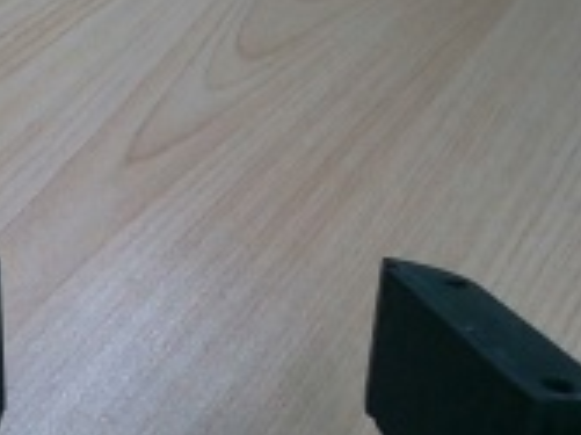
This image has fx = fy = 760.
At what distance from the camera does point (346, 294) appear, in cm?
15.2cm.

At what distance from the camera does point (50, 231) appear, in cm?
15.4cm.

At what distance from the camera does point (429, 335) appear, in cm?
9.0cm.

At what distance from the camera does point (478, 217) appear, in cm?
16.8cm.

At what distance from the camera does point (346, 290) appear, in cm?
15.2cm.

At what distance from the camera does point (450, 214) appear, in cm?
16.8cm.

